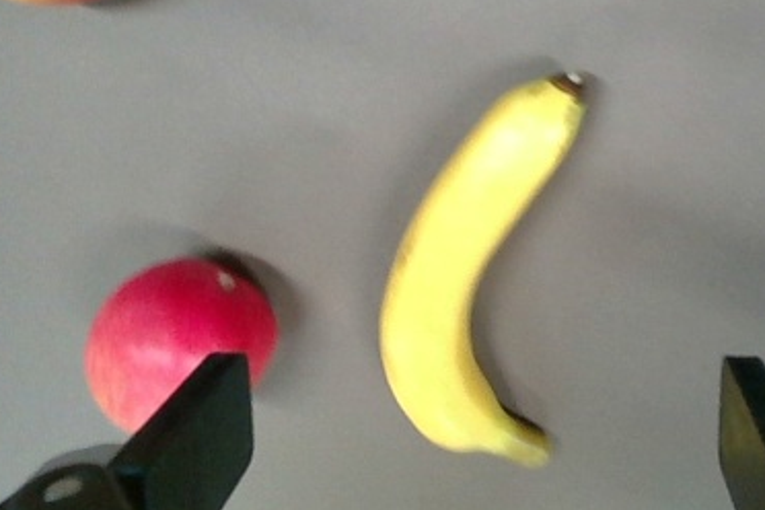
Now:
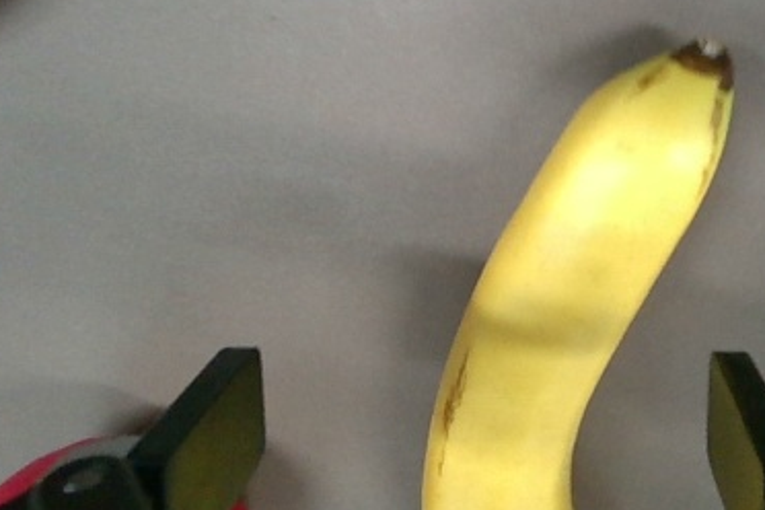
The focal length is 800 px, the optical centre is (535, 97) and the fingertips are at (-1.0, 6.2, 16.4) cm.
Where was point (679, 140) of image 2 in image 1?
[549, 127]
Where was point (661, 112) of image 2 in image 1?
[540, 110]
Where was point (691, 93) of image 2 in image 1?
[558, 102]
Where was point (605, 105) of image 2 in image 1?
[511, 102]
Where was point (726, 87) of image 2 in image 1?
[579, 100]
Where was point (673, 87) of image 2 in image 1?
[548, 97]
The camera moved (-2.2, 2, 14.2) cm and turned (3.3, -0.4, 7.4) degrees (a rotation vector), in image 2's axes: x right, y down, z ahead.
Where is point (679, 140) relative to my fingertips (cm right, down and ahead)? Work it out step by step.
In image 1: (549, 127)
Lens distortion: small
With the camera's turn undone = (549, 127) rotated by (-3.3, 0.4, -7.4) degrees = (561, 171)
Shift in x = 561 − 679 = -118 px
Pixels from centre = 561 − 535 = 26 px
Depth = (focal length × move right − pixels from centre × move ahead) / shift = (800 × (-2.2) − 26 × 14.2) / (-118) = (-1760 − 369.2) / (-118) = -2129.2 / (-118) = 18.0 cm
Right of the camera = (x − centre x) × depth / focal length = (679 − 535) × 18.0 / 800 = 3.2 cm
Down from the camera = (y − centre y) × depth / focal length = (140 − 97) × 18.0 / 800 = 1.0 cm
From the fingertips = (right, down, depth) − fingertips = (3.2, 1.0, 18.0) − (-1.0, 6.2, 16.4) = (4.2, -5.2, 1.6) cm
Between the fingers? no
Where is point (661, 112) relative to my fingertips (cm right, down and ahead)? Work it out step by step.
In image 1: (540, 110)
Lens distortion: small
With the camera's turn undone = (540, 110) rotated by (-3.3, 0.4, -7.4) degrees = (550, 155)
Shift in x = 550 − 661 = -111 px
Pixels from centre = 550 − 535 = 15 px
Depth = (focal length × move right − pixels from centre × move ahead) / shift = (800 × (-2.2) − 15 × 14.2) / (-111) = (-1760 − 213) / (-111) = -1973 / (-111) = 17.8 cm
Right of the camera = (x − centre x) × depth / focal length = (661 − 535) × 17.8 / 800 = 2.8 cm
Down from the camera = (y − centre y) × depth / focal length = (112 − 97) × 17.8 / 800 = 0.3 cm
From the fingertips = (right, down, depth) − fingertips = (2.8, 0.3, 17.8) − (-1.0, 6.2, 16.4) = (3.8, -5.9, 1.4) cm
Between the fingers? no
